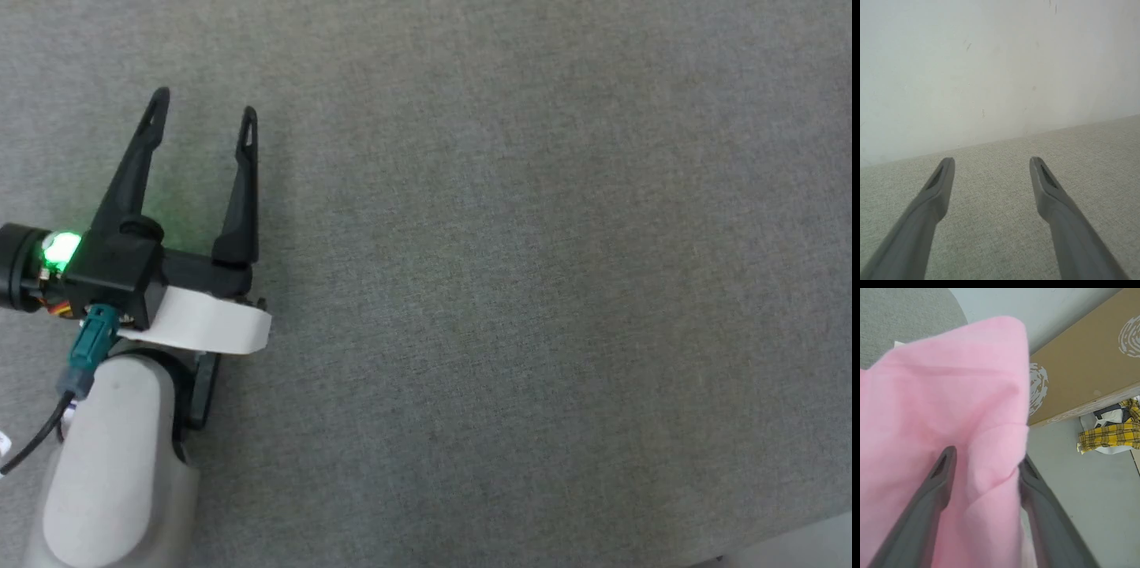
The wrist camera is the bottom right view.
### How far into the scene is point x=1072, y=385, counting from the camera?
Depth: 60.4 cm.

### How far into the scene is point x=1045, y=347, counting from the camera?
Depth: 67.8 cm.

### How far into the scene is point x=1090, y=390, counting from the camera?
Depth: 55.1 cm.

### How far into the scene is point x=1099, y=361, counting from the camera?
Depth: 52.4 cm.

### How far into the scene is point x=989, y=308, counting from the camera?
Depth: 48.9 cm.

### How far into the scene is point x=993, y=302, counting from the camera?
Depth: 48.3 cm.

